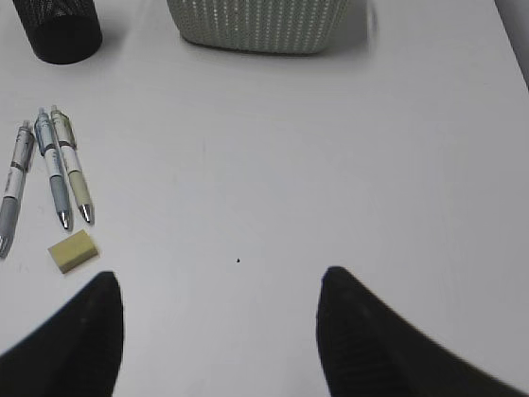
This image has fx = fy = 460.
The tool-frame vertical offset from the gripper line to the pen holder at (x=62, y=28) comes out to 4.6 centimetres up.
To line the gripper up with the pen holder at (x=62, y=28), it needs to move 14.7 centimetres left.
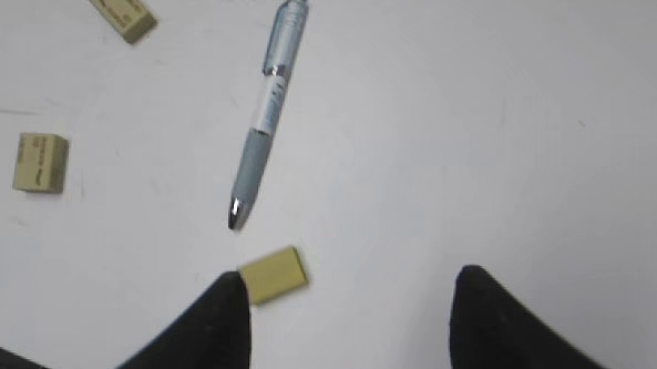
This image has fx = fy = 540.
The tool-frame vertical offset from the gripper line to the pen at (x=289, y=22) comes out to 3.8 centimetres up.
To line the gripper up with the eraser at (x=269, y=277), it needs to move 3.8 centimetres left.
